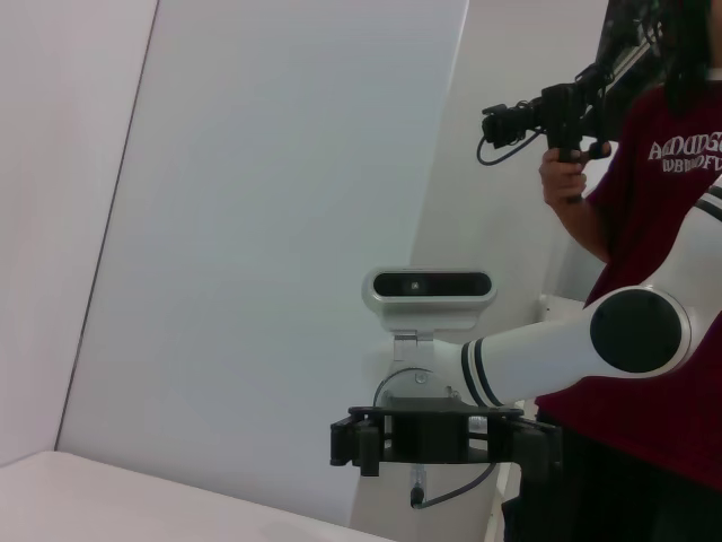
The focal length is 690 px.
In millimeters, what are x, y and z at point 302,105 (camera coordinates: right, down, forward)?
(-67, -222, 906)

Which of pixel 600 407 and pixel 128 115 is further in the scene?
pixel 600 407

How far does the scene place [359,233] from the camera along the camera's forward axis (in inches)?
35.58

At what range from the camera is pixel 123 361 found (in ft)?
3.01

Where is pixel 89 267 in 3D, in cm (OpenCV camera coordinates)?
(-34.0, -0.9, 89.2)

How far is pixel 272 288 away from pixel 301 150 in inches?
7.33

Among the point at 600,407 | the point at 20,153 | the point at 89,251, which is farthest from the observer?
the point at 600,407

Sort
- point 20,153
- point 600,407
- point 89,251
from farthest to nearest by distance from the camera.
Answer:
point 600,407 → point 89,251 → point 20,153

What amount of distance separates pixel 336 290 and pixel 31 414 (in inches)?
15.76

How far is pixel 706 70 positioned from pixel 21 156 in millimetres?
951

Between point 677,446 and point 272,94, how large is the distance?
725mm

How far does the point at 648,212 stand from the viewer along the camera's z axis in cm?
108.0

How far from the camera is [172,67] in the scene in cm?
91.2

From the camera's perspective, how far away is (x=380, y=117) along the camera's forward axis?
0.90m

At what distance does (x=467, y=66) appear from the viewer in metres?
1.94

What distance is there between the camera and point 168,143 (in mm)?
913

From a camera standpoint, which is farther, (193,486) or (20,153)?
(193,486)

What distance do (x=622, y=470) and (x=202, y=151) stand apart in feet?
2.49

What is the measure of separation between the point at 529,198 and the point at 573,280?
33.3 cm

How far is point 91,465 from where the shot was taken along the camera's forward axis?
0.88 meters

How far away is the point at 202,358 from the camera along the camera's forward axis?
91.2 centimetres

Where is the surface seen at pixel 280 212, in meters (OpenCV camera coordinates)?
(-0.097, -0.081, 0.907)

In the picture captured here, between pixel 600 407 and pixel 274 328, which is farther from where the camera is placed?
pixel 600 407
